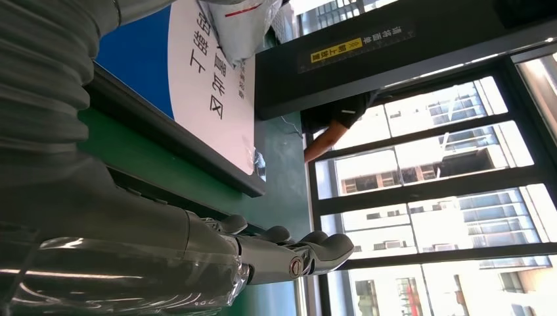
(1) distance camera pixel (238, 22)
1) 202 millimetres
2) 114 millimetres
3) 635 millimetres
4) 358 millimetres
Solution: 4
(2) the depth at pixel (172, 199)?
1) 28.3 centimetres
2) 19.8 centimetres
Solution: 1
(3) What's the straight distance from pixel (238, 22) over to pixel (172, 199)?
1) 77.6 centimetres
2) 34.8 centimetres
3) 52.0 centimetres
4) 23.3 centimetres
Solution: 4
